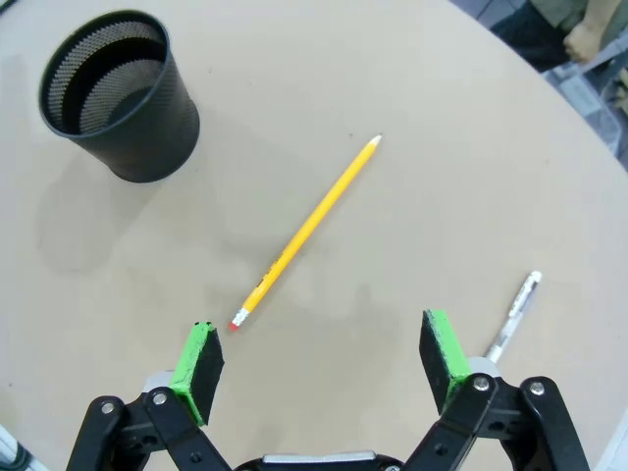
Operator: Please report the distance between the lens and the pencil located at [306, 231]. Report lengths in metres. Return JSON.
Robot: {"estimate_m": 0.248}
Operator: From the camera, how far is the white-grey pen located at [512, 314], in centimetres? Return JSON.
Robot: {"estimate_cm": 27.0}
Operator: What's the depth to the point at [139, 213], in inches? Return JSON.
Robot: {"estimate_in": 9.3}
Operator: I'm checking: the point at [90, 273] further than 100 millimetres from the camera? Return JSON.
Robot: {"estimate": true}
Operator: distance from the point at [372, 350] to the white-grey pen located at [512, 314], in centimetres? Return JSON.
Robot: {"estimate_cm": 13.0}
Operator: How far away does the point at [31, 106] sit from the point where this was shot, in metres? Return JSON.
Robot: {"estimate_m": 0.227}
